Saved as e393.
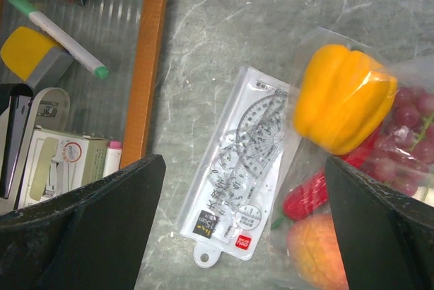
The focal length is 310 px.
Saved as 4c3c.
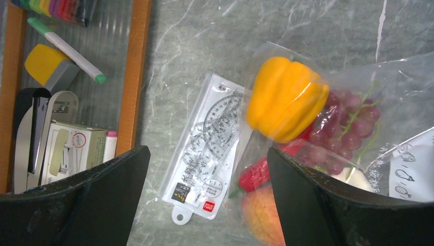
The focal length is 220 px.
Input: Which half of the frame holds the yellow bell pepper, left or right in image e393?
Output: Right.
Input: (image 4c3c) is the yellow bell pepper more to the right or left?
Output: Right.
